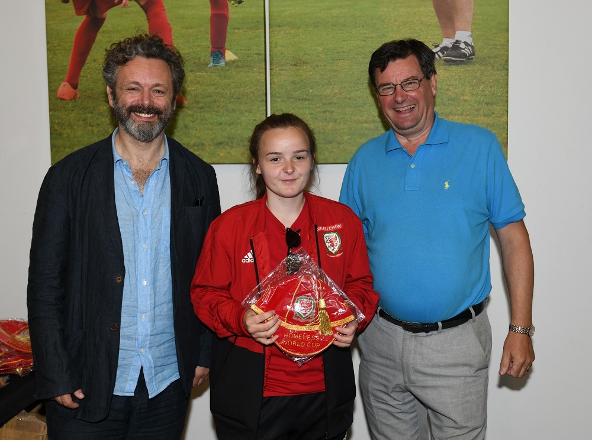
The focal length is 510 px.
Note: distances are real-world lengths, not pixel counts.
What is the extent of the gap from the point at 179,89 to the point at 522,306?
1.85 meters

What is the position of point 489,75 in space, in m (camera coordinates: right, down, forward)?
(1.09, -0.82, 2.89)

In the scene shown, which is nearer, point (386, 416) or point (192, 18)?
point (386, 416)

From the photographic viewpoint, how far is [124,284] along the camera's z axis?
2104 mm

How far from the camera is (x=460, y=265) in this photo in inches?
87.0

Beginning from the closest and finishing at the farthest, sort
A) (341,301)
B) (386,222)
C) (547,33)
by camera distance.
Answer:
(341,301) < (386,222) < (547,33)

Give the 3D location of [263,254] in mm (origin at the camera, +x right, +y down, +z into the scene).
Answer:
(-126, 133, 1999)

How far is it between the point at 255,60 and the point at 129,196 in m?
1.28

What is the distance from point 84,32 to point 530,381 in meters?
3.42

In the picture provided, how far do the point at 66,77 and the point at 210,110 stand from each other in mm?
911

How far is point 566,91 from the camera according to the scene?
2896 millimetres

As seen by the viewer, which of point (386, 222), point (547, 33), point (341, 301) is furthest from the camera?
point (547, 33)

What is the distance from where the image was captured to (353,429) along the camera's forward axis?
3260 mm

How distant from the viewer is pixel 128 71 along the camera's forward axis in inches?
85.0

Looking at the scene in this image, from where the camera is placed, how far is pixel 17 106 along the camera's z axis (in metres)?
3.18

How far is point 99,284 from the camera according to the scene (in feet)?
6.75

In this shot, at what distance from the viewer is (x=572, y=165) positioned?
294cm

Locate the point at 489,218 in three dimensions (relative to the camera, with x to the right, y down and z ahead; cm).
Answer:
(89, -1, 235)

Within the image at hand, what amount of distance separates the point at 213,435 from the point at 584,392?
2305 mm

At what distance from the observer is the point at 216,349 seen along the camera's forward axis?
217cm

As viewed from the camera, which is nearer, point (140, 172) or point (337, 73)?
point (140, 172)

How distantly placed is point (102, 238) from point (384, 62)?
57.0 inches

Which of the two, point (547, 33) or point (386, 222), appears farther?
point (547, 33)
